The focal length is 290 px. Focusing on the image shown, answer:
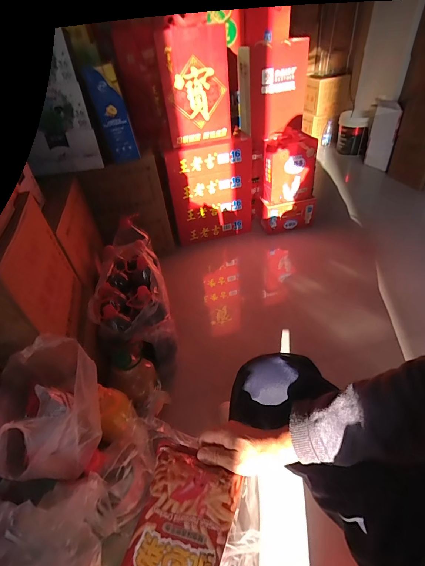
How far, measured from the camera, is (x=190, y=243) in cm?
163.5

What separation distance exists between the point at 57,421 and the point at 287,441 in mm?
340

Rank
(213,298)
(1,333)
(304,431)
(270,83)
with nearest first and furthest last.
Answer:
(304,431)
(1,333)
(270,83)
(213,298)

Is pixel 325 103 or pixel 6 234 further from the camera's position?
pixel 325 103

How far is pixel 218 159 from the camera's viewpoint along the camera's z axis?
135.8 centimetres

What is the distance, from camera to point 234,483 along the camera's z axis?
369 mm

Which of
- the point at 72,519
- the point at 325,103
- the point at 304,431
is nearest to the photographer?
the point at 304,431

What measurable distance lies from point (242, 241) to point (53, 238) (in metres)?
1.05

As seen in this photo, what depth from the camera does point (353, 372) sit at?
994mm

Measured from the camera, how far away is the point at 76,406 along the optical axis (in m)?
0.50

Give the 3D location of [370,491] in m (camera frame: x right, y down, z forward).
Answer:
(0.198, 0.260, 0.368)

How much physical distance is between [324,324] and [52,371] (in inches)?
34.85

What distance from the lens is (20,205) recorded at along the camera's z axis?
636 millimetres

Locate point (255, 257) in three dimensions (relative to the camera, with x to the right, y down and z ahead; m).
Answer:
(0.255, -0.152, 1.741)

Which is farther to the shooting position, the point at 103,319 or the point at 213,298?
the point at 213,298

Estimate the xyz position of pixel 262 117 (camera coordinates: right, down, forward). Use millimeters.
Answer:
(257, -849, 1508)

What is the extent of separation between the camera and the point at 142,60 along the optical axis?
135.4 centimetres

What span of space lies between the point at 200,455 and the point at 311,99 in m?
2.78

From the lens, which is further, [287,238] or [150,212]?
[287,238]

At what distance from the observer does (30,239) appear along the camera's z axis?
2.076 feet

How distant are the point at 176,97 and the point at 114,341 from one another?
1.00 meters

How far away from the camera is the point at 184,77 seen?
1.17 meters

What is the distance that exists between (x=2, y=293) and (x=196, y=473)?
16.88 inches
